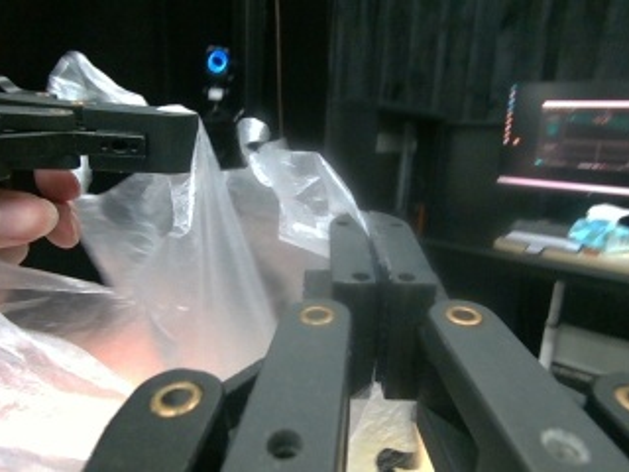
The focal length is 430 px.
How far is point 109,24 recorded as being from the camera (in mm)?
1166

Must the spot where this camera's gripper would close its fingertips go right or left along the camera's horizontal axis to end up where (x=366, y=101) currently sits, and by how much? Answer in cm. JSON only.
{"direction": "right", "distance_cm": 18.9}

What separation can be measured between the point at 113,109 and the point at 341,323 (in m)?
0.14

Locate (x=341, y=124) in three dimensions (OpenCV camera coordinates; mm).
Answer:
(103, -423, 1627)

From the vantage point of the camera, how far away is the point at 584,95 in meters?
1.35

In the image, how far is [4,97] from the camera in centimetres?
16.8

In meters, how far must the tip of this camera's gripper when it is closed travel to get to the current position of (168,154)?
0.10

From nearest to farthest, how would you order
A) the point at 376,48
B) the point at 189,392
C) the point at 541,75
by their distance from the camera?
the point at 189,392, the point at 541,75, the point at 376,48

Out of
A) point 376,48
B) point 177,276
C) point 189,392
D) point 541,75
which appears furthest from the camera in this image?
point 376,48

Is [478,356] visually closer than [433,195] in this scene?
Yes

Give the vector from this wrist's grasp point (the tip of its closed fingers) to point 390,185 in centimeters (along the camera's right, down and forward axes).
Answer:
(34.7, -24.3, 189.9)

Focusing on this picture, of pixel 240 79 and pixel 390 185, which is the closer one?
pixel 240 79

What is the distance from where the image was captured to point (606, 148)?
4.383 feet

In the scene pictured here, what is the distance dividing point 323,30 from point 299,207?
148.5 centimetres

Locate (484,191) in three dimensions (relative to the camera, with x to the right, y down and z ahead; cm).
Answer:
(76.0, -19.7, 187.6)

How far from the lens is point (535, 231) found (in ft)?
4.25

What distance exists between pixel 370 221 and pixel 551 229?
1.41 metres

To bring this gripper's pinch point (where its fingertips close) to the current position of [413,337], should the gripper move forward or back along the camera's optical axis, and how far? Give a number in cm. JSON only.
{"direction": "back", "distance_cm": 3.4}

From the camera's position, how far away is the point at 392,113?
173.5 cm

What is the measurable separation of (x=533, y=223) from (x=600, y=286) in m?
0.48

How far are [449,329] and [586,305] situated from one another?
1.68 m

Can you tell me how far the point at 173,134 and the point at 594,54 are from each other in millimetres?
1928

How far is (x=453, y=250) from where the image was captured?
1.07m

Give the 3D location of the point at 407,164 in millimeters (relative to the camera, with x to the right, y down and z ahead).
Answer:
(445, -340, 2013)

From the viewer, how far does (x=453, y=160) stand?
77.29 inches

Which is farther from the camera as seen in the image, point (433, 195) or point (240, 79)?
point (433, 195)

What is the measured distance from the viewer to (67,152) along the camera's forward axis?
15.3 centimetres
